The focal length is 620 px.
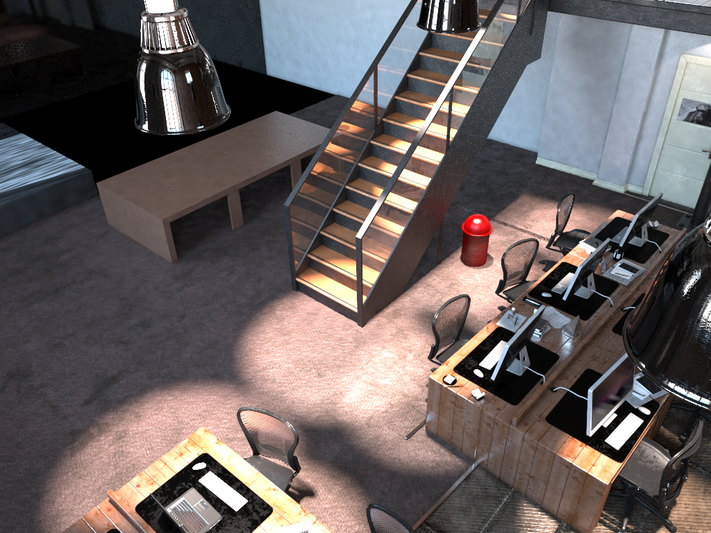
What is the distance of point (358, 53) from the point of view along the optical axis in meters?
13.1

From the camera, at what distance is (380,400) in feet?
21.3

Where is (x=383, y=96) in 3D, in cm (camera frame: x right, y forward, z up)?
(37, 801, 221)

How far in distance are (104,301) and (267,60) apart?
9.05m

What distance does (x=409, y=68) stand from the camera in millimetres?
8197

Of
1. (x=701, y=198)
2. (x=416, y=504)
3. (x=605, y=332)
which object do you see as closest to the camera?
(x=416, y=504)

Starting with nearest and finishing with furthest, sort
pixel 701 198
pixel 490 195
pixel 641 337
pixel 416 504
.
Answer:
pixel 641 337 → pixel 416 504 → pixel 701 198 → pixel 490 195

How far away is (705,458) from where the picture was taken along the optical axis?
584cm

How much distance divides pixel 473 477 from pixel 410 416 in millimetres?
898

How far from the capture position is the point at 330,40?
44.1ft

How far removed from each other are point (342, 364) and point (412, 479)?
1664 millimetres

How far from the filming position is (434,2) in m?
4.15

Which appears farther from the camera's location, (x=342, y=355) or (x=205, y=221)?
(x=205, y=221)

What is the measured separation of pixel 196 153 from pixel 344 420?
5516mm

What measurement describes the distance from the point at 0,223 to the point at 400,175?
6289mm

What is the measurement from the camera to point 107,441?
241 inches

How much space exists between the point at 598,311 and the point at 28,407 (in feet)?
20.0

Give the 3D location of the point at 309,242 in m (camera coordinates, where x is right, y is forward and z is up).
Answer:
(-0.60, 7.95, 0.31)

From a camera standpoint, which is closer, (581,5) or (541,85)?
(581,5)

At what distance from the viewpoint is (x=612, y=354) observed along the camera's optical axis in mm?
5956

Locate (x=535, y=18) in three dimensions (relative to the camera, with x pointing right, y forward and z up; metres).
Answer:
(2.33, 7.97, 3.21)

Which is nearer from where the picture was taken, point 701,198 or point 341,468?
point 341,468

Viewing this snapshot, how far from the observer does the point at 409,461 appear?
19.3 feet
